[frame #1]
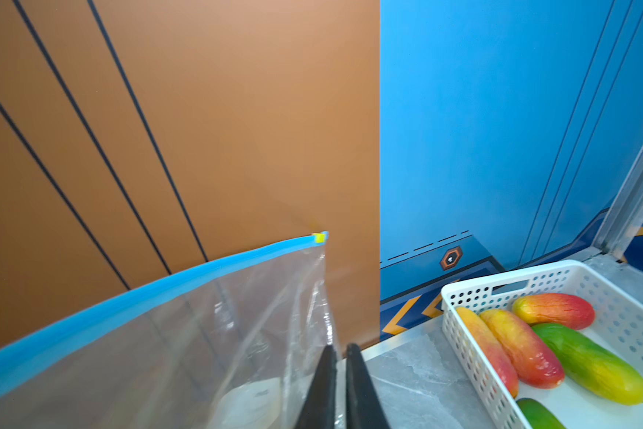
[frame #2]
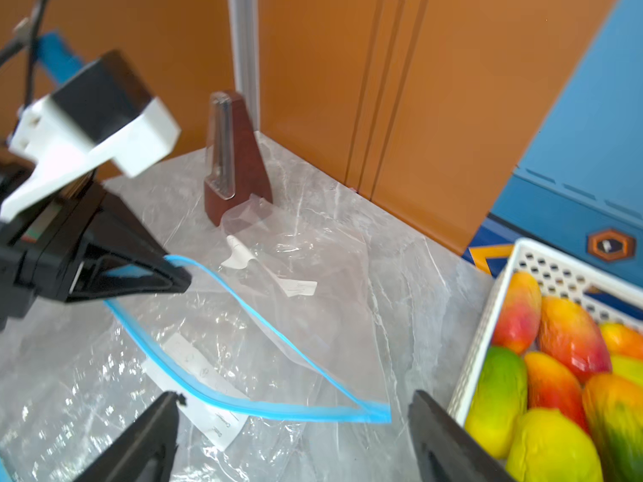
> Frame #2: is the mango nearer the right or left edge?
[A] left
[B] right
[B]
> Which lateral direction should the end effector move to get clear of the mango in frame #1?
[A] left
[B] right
[A]
